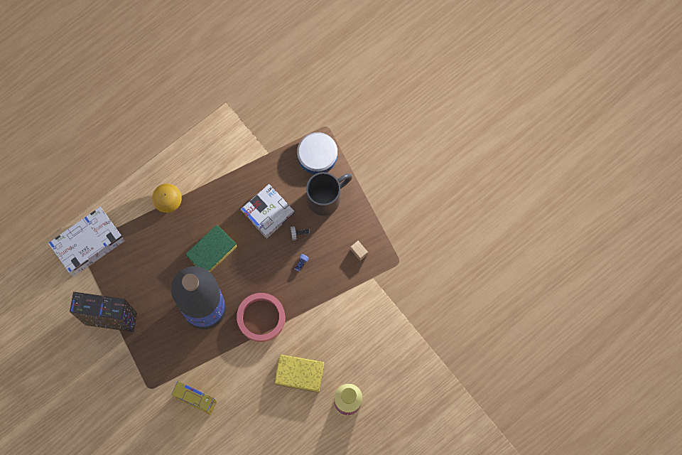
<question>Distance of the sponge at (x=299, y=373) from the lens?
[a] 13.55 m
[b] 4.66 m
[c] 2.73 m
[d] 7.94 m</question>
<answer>[c]</answer>
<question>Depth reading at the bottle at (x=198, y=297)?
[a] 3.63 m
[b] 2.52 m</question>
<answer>[b]</answer>
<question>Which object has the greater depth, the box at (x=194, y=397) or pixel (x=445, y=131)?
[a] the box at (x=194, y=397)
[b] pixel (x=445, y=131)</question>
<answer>[b]</answer>
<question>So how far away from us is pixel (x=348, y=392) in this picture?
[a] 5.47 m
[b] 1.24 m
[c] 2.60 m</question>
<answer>[c]</answer>
